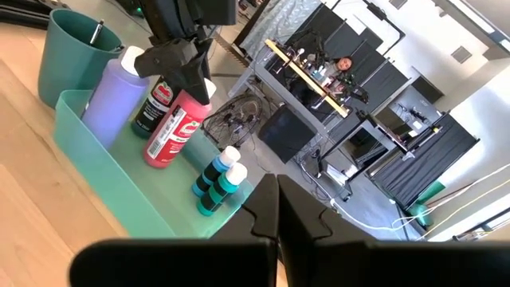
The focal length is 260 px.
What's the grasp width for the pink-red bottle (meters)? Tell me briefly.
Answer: Somewhere near 0.045 m.
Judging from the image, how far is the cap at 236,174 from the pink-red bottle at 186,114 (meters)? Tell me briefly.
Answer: Somewhere around 0.111 m.
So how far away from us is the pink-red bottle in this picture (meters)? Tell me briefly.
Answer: Maybe 0.364 m.
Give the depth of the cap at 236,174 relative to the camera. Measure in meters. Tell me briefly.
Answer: Around 0.380 m.
